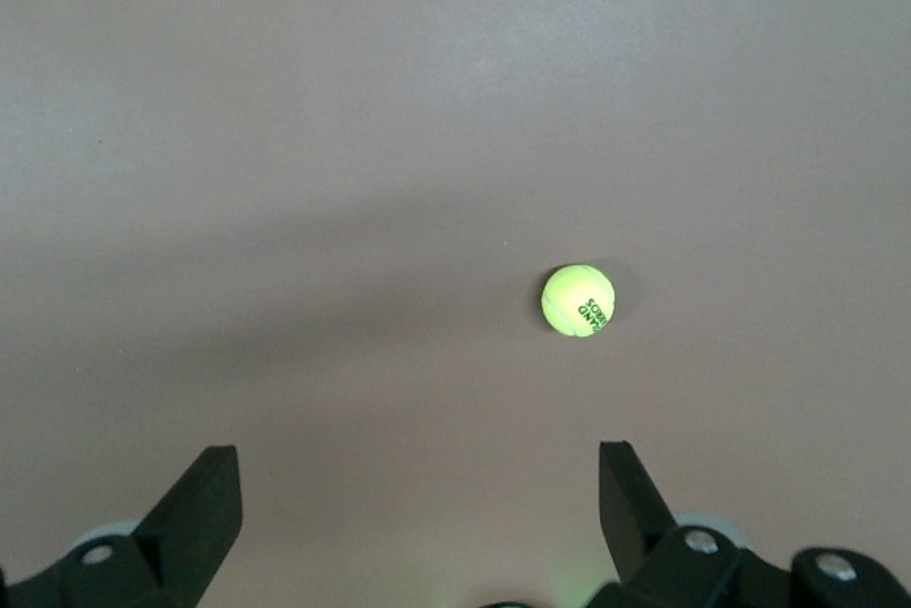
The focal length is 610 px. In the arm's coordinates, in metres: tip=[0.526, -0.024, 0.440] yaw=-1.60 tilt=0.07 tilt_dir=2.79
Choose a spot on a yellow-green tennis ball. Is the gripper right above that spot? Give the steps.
Yellow-green tennis ball: pixel (577, 300)
Where the gripper would land: (455, 208)
Error right in the picture ~ 0.112 m
Error up in the picture ~ -0.078 m
Picture right, in the arm's axes = (cos(yaw), sin(yaw)) = (cos(-1.60), sin(-1.60)) = (-0.029, -1.000)
Picture up, in the arm's axes = (-sin(yaw), cos(yaw)) = (1.000, -0.029)
Move = error right * picture right + error up * picture up = 0.112 * (-0.029, -1.000) + (-0.078) * (1.000, -0.029) = (-0.081, -0.110) m
New position = tip + move = (0.526, -0.024) + (-0.081, -0.110) = (0.445, -0.134) m
Distance to move = sqrt((-0.081)**2 + (-0.110)**2) = 0.137 m
Lined up (within 0.02 m)? 0.137 >= 0.02, so no
